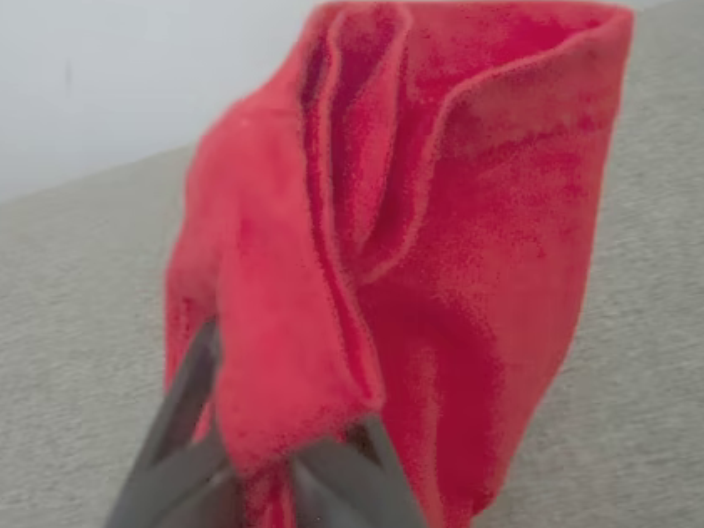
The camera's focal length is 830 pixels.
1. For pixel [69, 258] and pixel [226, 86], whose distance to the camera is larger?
pixel [226, 86]
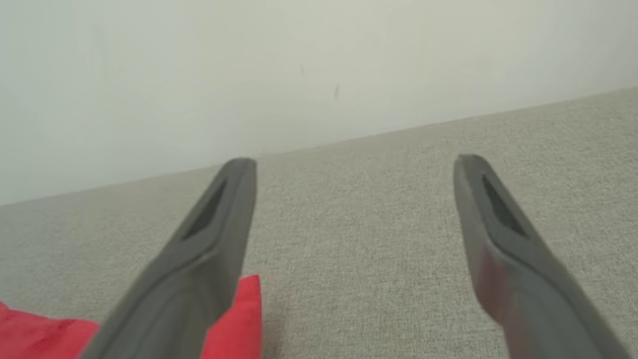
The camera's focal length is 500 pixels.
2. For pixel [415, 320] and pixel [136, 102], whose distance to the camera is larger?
pixel [136, 102]
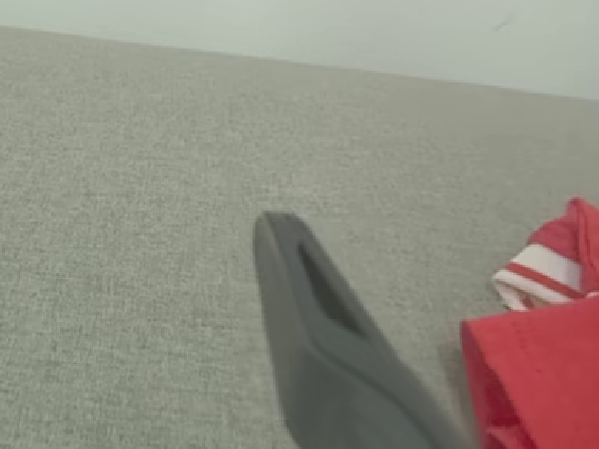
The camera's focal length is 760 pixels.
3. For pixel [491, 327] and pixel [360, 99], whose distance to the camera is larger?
pixel [360, 99]
